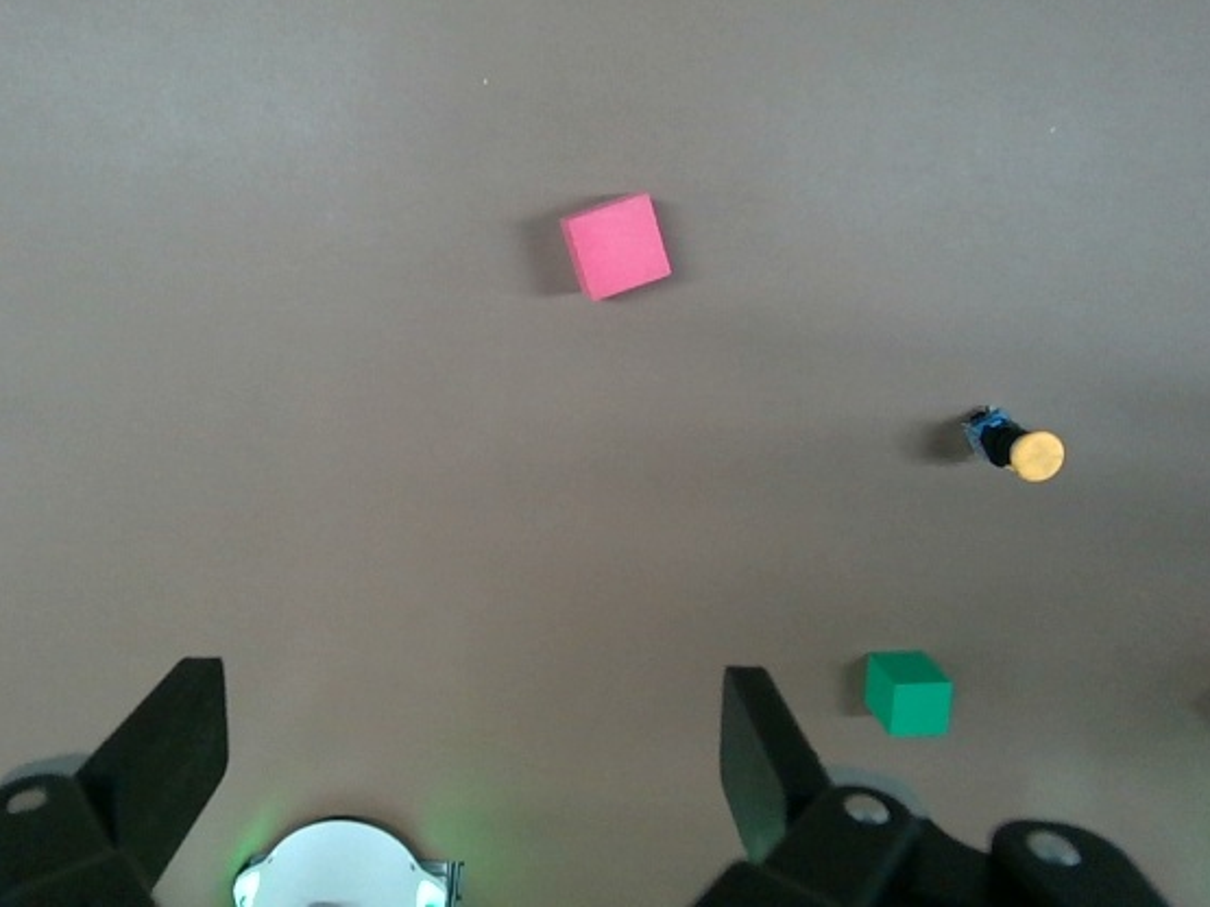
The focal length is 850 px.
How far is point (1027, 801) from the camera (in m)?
0.78
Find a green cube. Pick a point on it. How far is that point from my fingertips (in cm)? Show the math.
Where the fingertips would meet: at (474, 712), depth ≈ 16.4 cm
Green cube: at (905, 687), depth ≈ 69.0 cm
Ahead = object depth − fingertip depth = 69.0 − 16.4 = 52.6 cm
Right of the fingertips ≈ 32.1 cm
Down from the fingertips ≈ 18.0 cm
Straight-line distance = √(ahead² + right² + down²) = √(52.6² + 32.1² + 18.0²) = 64.2 cm
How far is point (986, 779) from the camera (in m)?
0.77
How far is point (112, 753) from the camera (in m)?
0.12
